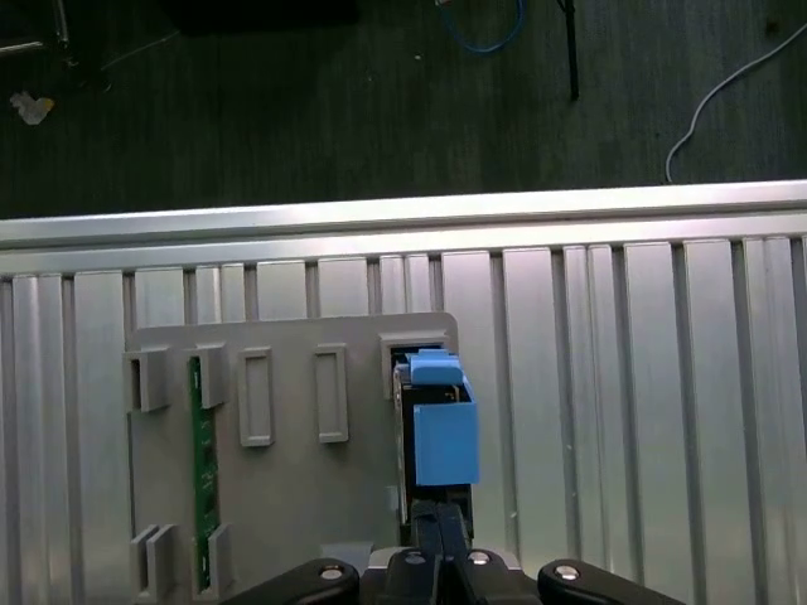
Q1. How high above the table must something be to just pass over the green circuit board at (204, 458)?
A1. 2.9 cm

